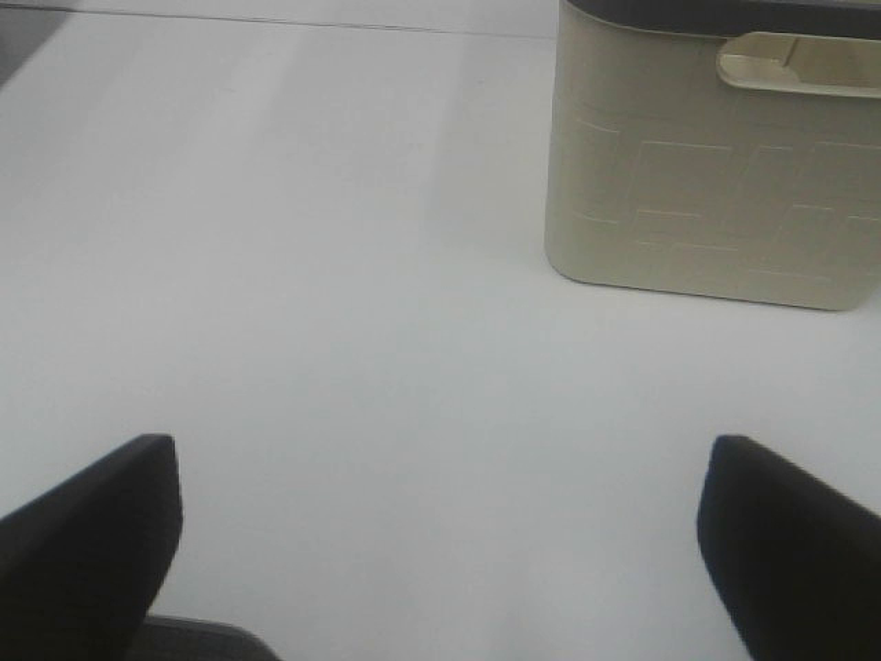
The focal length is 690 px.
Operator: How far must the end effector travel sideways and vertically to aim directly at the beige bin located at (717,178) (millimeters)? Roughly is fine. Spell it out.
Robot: Right: one hundred fifty-six millimetres, up: three millimetres.
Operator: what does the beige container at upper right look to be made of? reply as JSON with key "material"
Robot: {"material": "plastic"}
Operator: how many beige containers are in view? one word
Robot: One
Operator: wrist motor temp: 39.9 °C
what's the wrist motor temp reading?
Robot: 39.9 °C
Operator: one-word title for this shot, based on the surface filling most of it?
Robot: Tabletop
